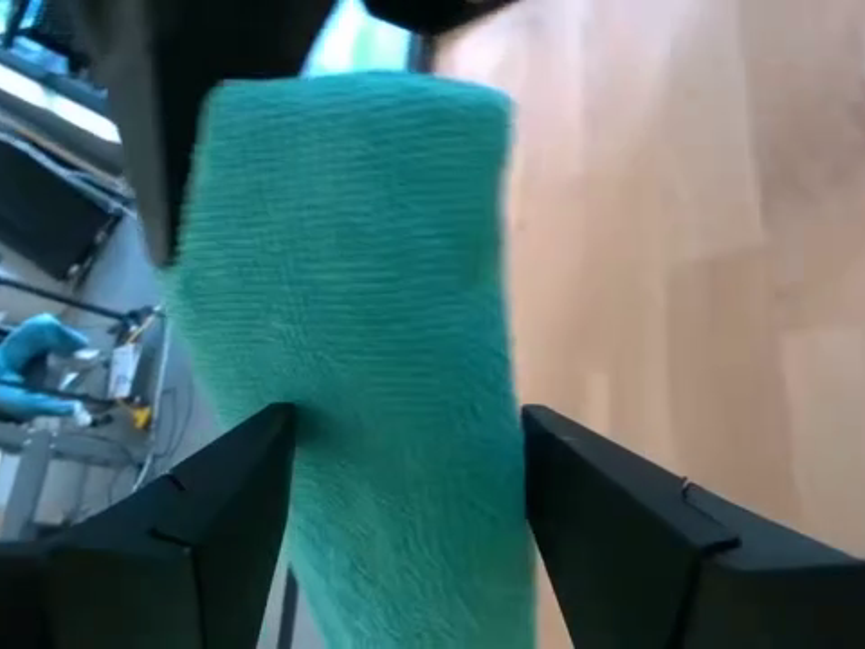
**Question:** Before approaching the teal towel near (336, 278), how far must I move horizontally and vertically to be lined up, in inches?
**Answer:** left: 0.6; up: 1.2

